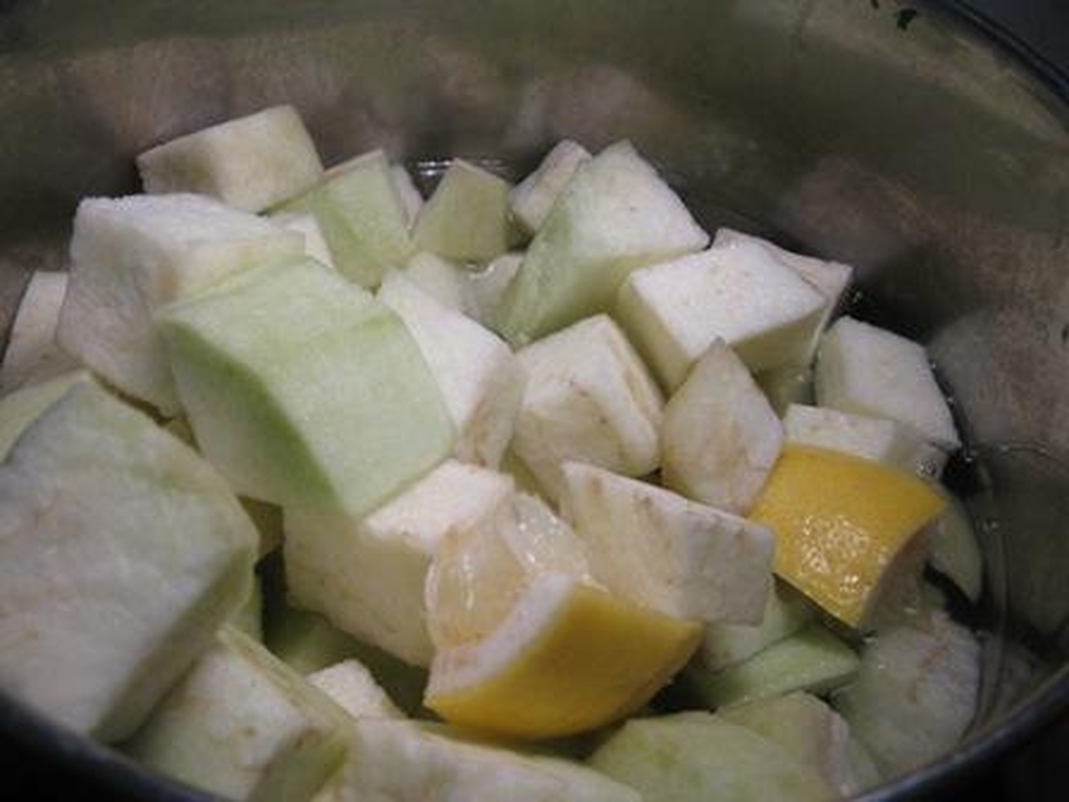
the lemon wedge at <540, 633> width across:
0.028m.
